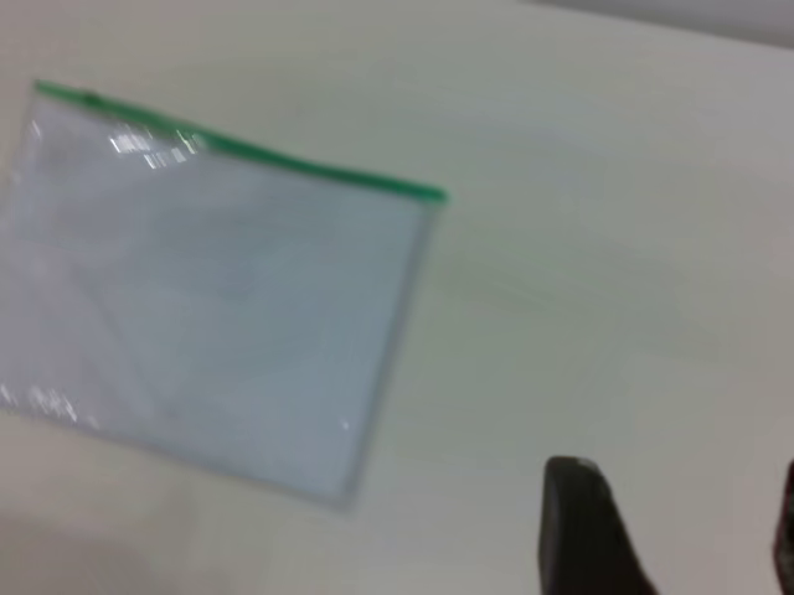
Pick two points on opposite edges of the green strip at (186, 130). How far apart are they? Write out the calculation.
True span ≈ 33.8 cm
Endpoints: (35, 88), (443, 202)
Span in the image = √((443 − 35)² + (202 − 88)²) = 424 px
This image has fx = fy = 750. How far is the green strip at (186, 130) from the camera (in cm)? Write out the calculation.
Distance = focal length × true span ÷ span in the image = 750 × 33.8 ÷ 424 = 59.8 cm
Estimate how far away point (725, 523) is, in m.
0.455
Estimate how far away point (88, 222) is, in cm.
56.5
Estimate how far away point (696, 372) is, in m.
0.495
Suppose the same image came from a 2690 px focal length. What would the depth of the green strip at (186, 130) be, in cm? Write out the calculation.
Distance = focal length × true span ÷ span in the image = 2690 × 33.8 ÷ 424 = 214.4 cm
